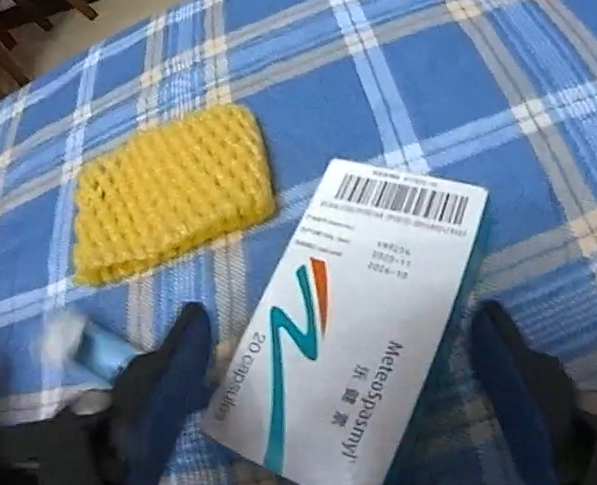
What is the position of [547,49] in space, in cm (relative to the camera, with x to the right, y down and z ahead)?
(9.5, -7.2, 15.2)

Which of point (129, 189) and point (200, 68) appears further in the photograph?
point (200, 68)

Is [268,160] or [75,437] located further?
[268,160]

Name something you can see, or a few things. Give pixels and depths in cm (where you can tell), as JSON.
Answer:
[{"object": "yellow foam net", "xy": [171, 190]}, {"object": "light blue wrapper", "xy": [91, 344], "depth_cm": 15.2}]

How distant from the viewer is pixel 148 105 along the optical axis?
213 millimetres

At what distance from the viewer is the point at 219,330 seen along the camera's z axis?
0.486 ft

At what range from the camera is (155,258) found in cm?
16.5

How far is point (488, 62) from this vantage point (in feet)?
0.520

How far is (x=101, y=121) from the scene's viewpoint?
22.2 centimetres

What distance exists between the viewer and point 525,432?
0.250ft

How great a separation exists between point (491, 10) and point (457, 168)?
0.275 ft

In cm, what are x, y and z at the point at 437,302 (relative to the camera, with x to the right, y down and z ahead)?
(3.3, 1.5, 10.9)

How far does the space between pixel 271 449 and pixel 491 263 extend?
7.8 centimetres

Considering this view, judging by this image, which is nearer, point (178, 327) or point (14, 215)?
point (178, 327)

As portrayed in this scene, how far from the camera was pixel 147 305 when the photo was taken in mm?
162

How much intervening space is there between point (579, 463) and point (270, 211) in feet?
0.388

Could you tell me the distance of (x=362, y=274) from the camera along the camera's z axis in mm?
119

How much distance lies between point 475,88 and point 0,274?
0.229 meters
